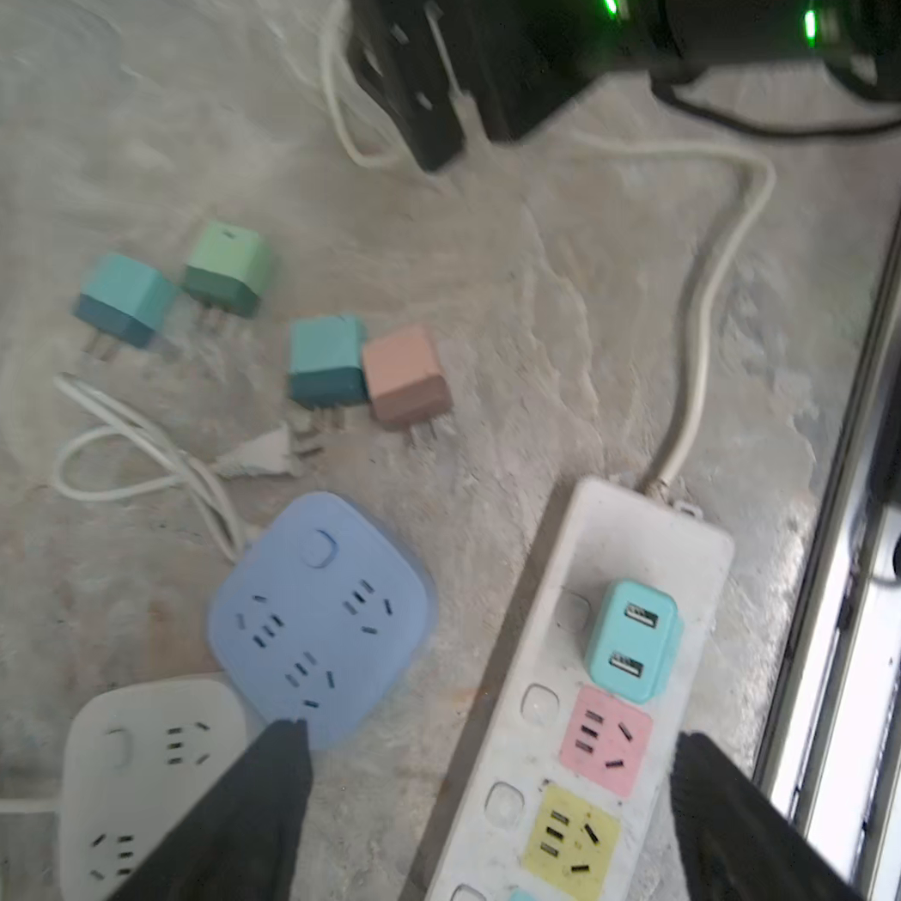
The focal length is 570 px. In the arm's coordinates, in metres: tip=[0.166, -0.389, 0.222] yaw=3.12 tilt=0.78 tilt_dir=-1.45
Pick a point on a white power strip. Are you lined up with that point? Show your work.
White power strip: at (545, 838)
Going straight down, the gripper lands at: (540, 658)
Gap right in the picture ≈ 0.000 m
Gap up in the picture ≈ -0.068 m
Picture right, in the arm's axes = (cos(yaw), sin(yaw)) = (cos(3.12), sin(3.12)) = (-1.000, 0.022)
Picture up, in the arm's axes = (-sin(yaw), cos(yaw)) = (-0.022, -1.000)
Move = gap right × picture right + gap up × picture up = 0.000 × (-1.000, 0.022) + (-0.068) × (-0.022, -1.000) = (0.001, 0.068) m
Goal = tip + move = (0.166, -0.389) + (0.001, 0.068) = (0.167, -0.321) m
Length of the move = √(0.001² + 0.068²) = 0.068 m
Lined up (within 0.02 m)? 0.068 ≥ 0.02, so no
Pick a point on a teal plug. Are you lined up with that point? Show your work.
Teal plug: at (636, 630)
Going straight down, the gripper lands at: (540, 658)
Gap right in the picture ≈ 0.040 m
Gap up in the picture ≈ 0.013 m
Picture right, in the arm's axes = (cos(yaw), sin(yaw)) = (cos(3.12), sin(3.12)) = (-1.000, 0.022)
Picture up, in the arm's axes = (-sin(yaw), cos(yaw)) = (-0.022, -1.000)
Move = gap right × picture right + gap up × picture up = 0.040 × (-1.000, 0.022) + 0.013 × (-0.022, -1.000) = (-0.040, -0.012) m
Goal = tip + move = (0.166, -0.389) + (-0.040, -0.012) = (0.126, -0.401) m
Length of the move = √((-0.040)² + (-0.012)²) = 0.042 m
Lined up (within 0.02 m)? 0.042 ≥ 0.02, so no
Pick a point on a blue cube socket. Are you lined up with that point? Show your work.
Blue cube socket: at (322, 609)
Going straight down, the gripper lands at: (540, 658)
Gap right in the picture ≈ -0.107 m
Gap up in the picture ≈ 0.022 m
Picture right, in the arm's axes = (cos(yaw), sin(yaw)) = (cos(3.12), sin(3.12)) = (-1.000, 0.022)
Picture up, in the arm's axes = (-sin(yaw), cos(yaw)) = (-0.022, -1.000)
Move = gap right × picture right + gap up × picture up = -0.107 × (-1.000, 0.022) + 0.022 × (-0.022, -1.000) = (0.107, -0.024) m
Goal = tip + move = (0.166, -0.389) + (0.107, -0.024) = (0.273, -0.413) m
Length of the move = √(0.107² + (-0.024)²) = 0.110 m
Lined up (within 0.02 m)? 0.110 ≥ 0.02, so no
